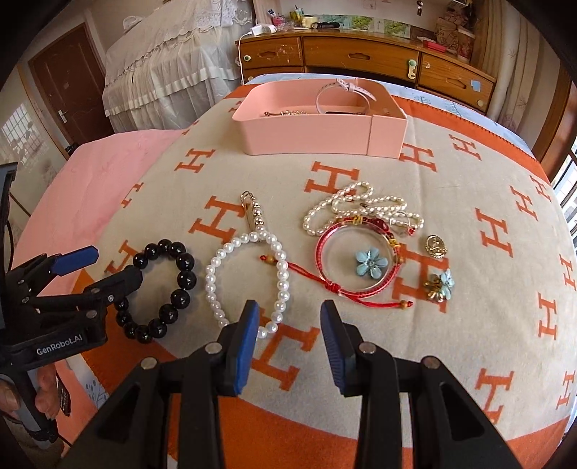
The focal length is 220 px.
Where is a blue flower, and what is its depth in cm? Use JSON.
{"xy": [369, 261], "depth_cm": 13.7}
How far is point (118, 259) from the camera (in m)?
0.183
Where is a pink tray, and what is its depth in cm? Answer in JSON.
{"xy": [377, 134], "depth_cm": 18.1}
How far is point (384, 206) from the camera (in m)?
0.163
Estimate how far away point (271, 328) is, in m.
0.131
